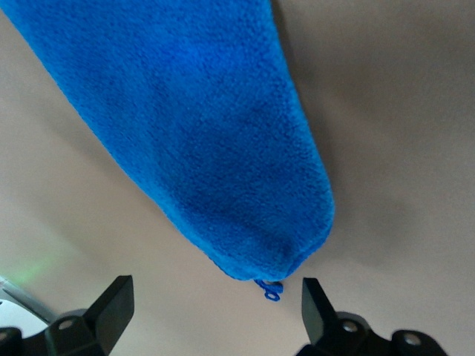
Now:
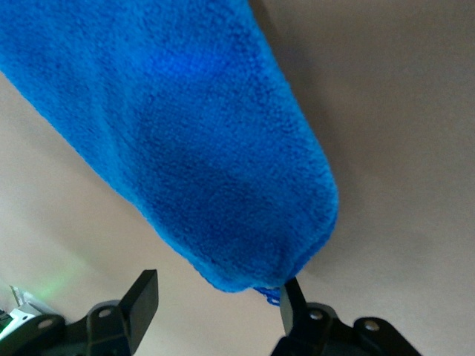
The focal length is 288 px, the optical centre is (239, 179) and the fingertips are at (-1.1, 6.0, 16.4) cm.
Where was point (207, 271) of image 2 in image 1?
[221, 261]
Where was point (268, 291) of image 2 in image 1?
[266, 286]
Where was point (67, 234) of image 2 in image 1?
[63, 220]
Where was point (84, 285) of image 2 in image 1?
[69, 271]
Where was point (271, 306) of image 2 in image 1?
[266, 300]
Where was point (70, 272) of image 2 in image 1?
[56, 257]
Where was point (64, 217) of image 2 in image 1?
[64, 203]
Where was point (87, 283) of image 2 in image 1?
[73, 269]
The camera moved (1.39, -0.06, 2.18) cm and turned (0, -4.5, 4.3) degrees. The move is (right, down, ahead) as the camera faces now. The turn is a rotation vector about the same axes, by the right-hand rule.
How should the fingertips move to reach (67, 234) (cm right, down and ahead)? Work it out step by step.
In image 1: (63, 220)
Lens distortion: small
Without the rotation = (63, 220) rotated by (0, 4.5, -4.3) degrees = (96, 230)
Shift in x = 96 - 67 = 29 px
Pixels from centre = 96 - 239 = -143 px
Depth = (focal length × move right - pixels from centre × move ahead) / shift = (288 × 1.39 - (-143) × 2.18) / 29 = (400.32 - (-311.74)) / 29 = 712.06 / 29 = 24.6 cm
Right of the camera ≈ -14.9 cm
Down from the camera ≈ 4.8 cm
From the fingertips = (right, down, depth) - fingertips = (-14.9, 4.8, 24.6) - (-1.1, 6.0, 16.4) = (-13.8, -1.2, 8.2) cm
Would closing now pinch that exact spot? no
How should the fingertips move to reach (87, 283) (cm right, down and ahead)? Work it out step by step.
In image 1: (73, 269)
Lens distortion: small
Without the rotation = (73, 269) rotated by (0, 4.5, -4.3) degrees = (109, 276)
Shift in x = 109 - 87 = 22 px
Pixels from centre = 109 - 239 = -130 px
Depth = (focal length × move right - pixels from centre × move ahead) / shift = (288 × 1.39 - (-130) × 2.18) / 22 = (400.32 - (-283.4)) / 22 = 683.72 / 22 = 31.1 cm
Right of the camera ≈ -16.7 cm
Down from the camera ≈ 11.4 cm
From the fingertips = (right, down, depth) - fingertips = (-16.7, 11.4, 31.1) - (-1.1, 6.0, 16.4) = (-15.6, 5.4, 14.7) cm
Would closing now pinch that exact spot? no
